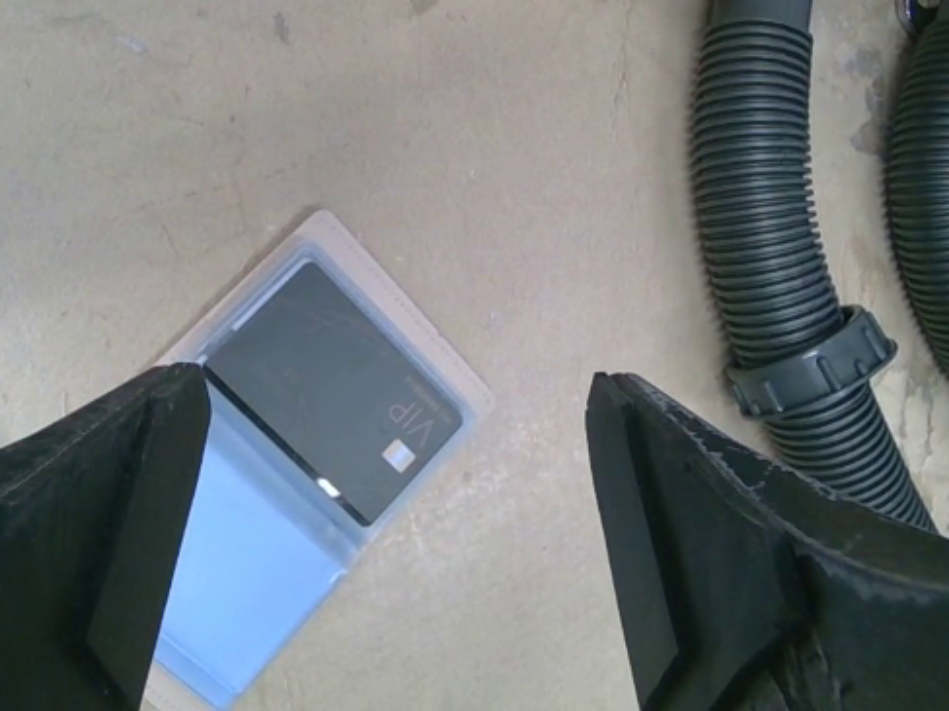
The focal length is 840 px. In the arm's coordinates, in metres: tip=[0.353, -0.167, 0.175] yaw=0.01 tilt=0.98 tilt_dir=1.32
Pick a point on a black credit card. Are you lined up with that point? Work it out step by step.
Black credit card: at (308, 369)
Going straight down, the gripper lands at: (254, 355)
Gap right in the picture ≈ 0.019 m
Gap up in the picture ≈ -0.005 m
Picture right, in the arm's axes = (cos(yaw), sin(yaw)) = (cos(0.01), sin(0.01)) = (1.000, 0.010)
Picture up, in the arm's axes = (-sin(yaw), cos(yaw)) = (-0.010, 1.000)
Move = gap right · picture right + gap up · picture up = 0.019 · (1.000, 0.010) + (-0.005) · (-0.010, 1.000) = (0.019, -0.005) m
New position = tip + move = (0.353, -0.167) + (0.019, -0.005) = (0.372, -0.172) m
Distance to move = √(0.019² + (-0.005)²) = 0.01965 m
Lined up (within 0.02 m)? 0.01965 < 0.02, so yes
